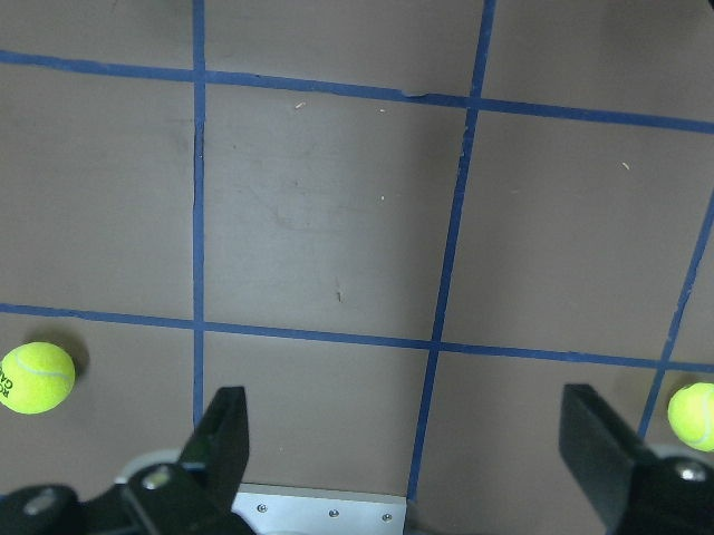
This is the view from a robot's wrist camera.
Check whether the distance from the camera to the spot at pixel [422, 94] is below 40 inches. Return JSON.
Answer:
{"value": true}
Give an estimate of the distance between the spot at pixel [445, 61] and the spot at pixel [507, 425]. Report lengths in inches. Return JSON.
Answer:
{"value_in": 14.6}
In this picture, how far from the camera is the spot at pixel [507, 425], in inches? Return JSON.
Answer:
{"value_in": 21.8}
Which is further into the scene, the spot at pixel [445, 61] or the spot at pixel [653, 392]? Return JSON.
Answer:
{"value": "spot at pixel [653, 392]"}
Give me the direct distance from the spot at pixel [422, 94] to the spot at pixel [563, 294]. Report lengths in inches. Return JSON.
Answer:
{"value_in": 9.3}
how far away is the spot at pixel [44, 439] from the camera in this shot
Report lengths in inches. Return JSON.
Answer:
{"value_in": 21.8}
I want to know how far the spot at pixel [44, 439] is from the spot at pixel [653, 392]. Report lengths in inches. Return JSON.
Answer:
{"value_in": 25.5}
